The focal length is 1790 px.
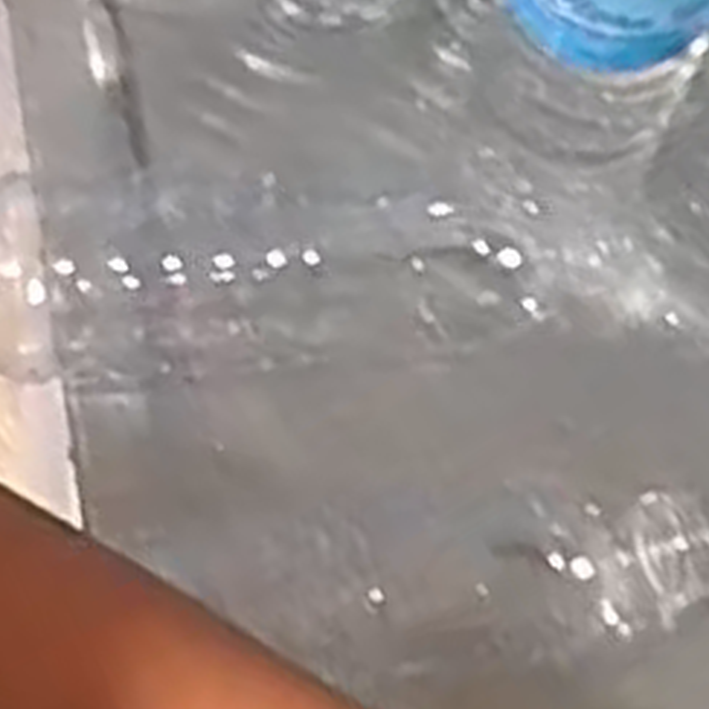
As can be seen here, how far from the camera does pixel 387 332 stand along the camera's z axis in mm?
561

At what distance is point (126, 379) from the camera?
1.767ft

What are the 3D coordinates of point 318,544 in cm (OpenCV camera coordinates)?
(-1.0, 5.1, 49.2)

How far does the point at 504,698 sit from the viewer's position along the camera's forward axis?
1.688ft

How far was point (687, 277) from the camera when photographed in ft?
1.976

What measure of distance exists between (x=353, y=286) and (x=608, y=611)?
122mm

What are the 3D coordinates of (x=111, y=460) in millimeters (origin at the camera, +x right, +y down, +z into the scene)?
(-74, 32, 548)

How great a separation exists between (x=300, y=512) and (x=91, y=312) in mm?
90

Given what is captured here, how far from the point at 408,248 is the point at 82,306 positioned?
0.345 ft

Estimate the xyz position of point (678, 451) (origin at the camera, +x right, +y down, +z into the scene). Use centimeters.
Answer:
(10.9, 3.2, 62.6)

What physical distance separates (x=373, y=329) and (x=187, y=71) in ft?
0.378

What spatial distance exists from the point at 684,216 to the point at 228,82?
15.8 centimetres

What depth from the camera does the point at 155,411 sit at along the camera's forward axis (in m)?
0.543

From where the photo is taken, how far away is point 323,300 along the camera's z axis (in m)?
0.554

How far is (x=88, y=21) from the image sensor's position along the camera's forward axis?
0.600 metres

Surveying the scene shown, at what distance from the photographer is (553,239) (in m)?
0.576

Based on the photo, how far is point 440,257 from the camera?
56.6 centimetres
